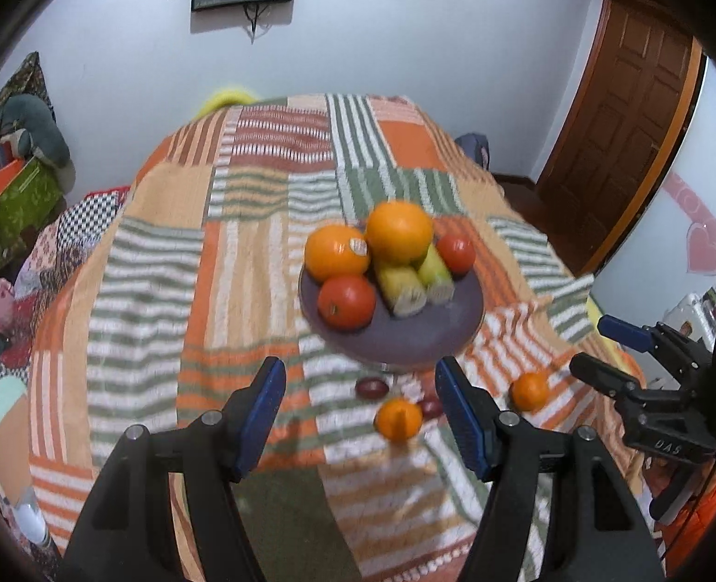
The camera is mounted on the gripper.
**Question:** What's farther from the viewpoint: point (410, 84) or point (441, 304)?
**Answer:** point (410, 84)

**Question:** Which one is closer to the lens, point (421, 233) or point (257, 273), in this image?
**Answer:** point (421, 233)

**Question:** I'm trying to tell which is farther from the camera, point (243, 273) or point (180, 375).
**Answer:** point (243, 273)

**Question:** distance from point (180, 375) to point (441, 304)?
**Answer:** 0.263m

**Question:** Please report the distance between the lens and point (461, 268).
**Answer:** 0.296m

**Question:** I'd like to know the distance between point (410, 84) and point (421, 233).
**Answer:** 1.310m

